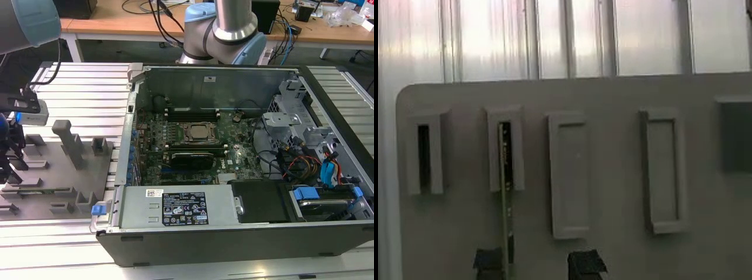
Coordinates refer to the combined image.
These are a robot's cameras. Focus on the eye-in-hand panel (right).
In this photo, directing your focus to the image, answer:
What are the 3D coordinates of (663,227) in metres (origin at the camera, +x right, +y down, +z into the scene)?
(0.045, 0.041, 0.232)

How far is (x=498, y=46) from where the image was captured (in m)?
0.232

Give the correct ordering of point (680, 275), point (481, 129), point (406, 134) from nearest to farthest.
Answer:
point (406, 134) < point (481, 129) < point (680, 275)

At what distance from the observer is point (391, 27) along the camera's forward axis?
0.223 m

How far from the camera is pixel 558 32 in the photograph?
0.237m

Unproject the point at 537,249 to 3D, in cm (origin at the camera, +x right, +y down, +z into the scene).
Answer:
(-1.4, 5.3, 23.3)

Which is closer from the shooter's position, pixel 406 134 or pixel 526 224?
pixel 406 134

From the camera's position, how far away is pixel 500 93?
225 millimetres

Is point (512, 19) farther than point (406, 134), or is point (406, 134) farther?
point (512, 19)

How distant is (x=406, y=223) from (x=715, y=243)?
0.503 ft

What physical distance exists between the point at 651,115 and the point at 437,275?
12.8cm

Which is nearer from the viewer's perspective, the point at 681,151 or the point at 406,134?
the point at 406,134

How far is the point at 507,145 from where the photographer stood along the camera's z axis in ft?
0.687

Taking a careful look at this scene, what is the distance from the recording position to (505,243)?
0.714 feet

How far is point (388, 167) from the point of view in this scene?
9.00 inches

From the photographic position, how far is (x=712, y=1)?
0.814ft

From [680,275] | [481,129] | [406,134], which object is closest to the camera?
[406,134]

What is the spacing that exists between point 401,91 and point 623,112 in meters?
0.110

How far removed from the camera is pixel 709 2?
0.814ft

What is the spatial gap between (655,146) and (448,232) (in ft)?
0.355

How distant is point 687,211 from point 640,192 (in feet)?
0.076

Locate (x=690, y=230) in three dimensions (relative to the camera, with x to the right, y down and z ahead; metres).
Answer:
(0.061, 0.044, 0.245)

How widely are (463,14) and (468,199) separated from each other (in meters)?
0.092
